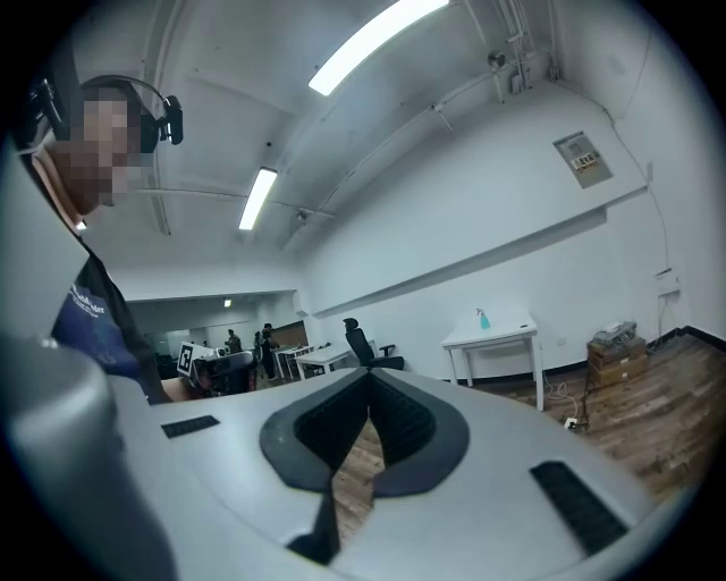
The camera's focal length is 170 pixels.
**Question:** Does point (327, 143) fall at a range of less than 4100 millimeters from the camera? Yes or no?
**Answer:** Yes

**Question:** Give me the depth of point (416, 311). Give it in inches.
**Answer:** 87.1 inches

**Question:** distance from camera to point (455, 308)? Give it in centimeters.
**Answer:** 186.9 centimeters

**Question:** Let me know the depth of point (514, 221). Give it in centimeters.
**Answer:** 127.2 centimeters

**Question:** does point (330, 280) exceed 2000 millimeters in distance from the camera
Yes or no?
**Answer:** Yes

